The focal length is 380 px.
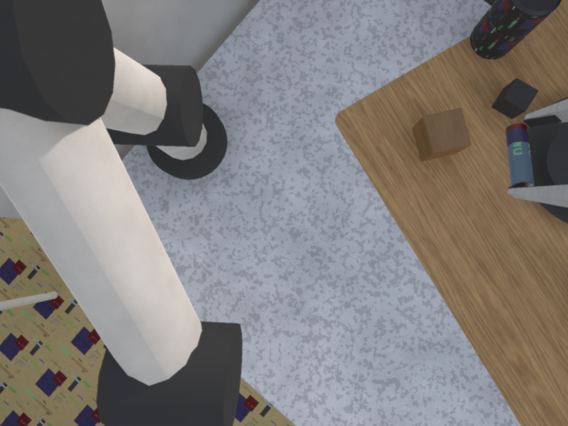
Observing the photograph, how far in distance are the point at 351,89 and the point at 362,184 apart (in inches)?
6.04

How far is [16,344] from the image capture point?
1.48 meters

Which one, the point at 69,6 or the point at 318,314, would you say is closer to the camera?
the point at 69,6

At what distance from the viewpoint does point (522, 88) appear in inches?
21.76

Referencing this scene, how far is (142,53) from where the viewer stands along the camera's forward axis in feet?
1.65

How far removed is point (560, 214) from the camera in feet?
1.82

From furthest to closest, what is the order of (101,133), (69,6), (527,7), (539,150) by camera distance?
(539,150), (527,7), (101,133), (69,6)

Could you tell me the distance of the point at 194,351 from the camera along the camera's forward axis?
0.30 metres

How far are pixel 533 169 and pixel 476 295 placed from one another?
209 mm

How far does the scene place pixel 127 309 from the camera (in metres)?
0.26

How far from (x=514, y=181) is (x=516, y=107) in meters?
0.36

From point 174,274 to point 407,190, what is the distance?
410 millimetres

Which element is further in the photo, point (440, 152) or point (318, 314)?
point (318, 314)

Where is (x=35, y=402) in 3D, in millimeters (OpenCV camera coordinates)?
(-962, 734, 1458)

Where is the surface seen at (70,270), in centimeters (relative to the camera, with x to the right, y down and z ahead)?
(-14.0, 3.8, 24.6)

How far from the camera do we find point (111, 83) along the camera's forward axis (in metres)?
0.26

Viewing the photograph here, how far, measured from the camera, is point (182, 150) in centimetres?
52.0

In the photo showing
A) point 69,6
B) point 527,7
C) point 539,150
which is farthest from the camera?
point 539,150

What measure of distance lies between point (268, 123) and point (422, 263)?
0.32 m

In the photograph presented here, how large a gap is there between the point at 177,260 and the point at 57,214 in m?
0.37

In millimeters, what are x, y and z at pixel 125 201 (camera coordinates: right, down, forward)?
(-106, -8, 252)

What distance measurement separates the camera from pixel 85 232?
9.26 inches

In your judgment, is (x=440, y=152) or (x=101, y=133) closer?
(x=101, y=133)
